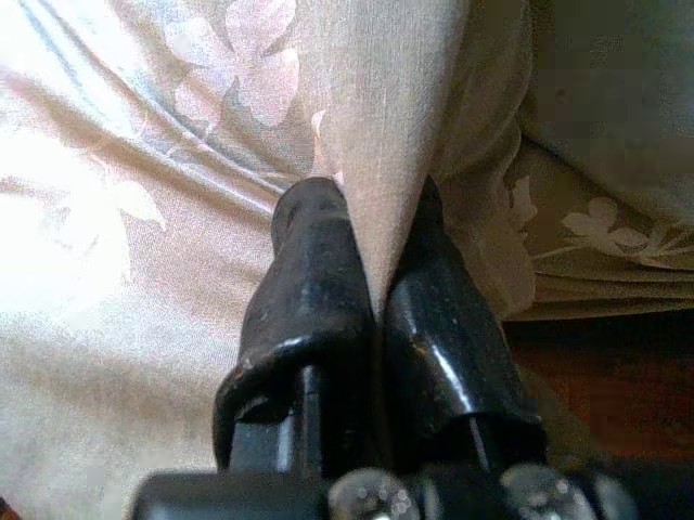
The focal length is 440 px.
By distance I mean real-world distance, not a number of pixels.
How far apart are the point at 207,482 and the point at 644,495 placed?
0.191 ft

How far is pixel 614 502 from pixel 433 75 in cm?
6.2

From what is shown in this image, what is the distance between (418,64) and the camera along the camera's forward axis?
59 mm

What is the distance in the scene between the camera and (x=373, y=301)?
0.060m

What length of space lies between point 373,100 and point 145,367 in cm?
7.9

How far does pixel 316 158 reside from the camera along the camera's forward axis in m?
0.084

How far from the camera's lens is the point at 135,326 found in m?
0.101

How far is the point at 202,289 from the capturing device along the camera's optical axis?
0.323ft

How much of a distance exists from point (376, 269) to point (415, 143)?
18 mm

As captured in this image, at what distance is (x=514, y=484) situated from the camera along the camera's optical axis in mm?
62

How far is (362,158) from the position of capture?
0.062 metres

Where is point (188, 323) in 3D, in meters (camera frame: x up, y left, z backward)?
(-0.015, 0.036, -0.097)

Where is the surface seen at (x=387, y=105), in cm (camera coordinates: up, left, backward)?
(2.1, -0.5, -6.0)

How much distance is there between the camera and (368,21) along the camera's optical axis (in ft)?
0.215

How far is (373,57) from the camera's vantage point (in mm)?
63

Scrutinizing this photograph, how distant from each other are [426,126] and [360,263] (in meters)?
0.020

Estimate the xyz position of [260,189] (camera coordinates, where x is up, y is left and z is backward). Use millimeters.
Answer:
(15, 20, -99)
